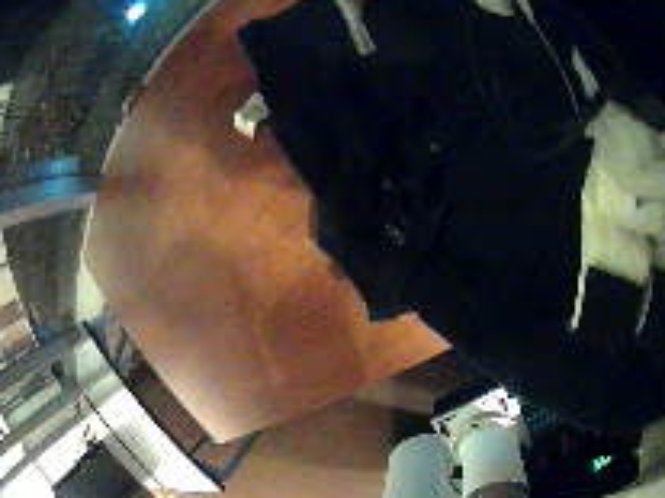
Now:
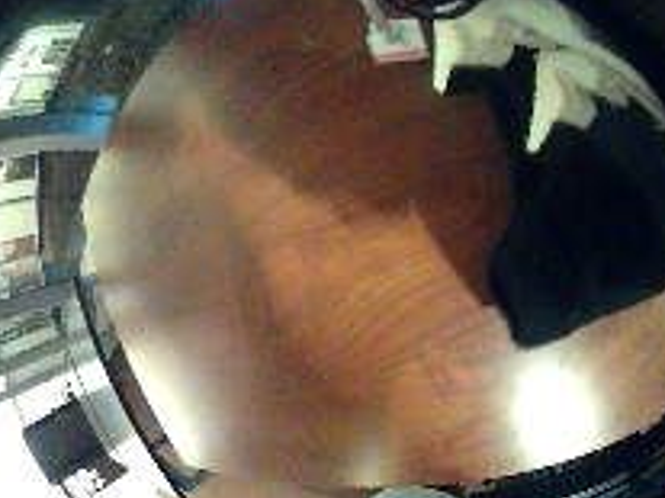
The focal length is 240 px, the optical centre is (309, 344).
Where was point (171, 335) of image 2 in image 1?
[191, 334]
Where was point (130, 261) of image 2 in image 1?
[144, 289]
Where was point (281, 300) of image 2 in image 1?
[258, 288]
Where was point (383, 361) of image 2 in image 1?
[322, 306]
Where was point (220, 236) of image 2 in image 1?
[212, 259]
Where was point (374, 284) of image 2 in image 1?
[304, 265]
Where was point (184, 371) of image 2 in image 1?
[205, 357]
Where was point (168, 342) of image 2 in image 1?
[189, 340]
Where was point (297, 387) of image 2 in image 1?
[281, 338]
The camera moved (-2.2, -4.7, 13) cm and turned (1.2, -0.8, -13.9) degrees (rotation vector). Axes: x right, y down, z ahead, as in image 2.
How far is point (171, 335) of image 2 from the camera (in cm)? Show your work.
Match in image 1: (191, 334)
Lens distortion: too large to triangulate
Depth by eye ~ 28.2 cm
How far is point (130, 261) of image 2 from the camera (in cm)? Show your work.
Match in image 1: (144, 289)
Lens distortion: too large to triangulate
Depth by eye ~ 28.5 cm
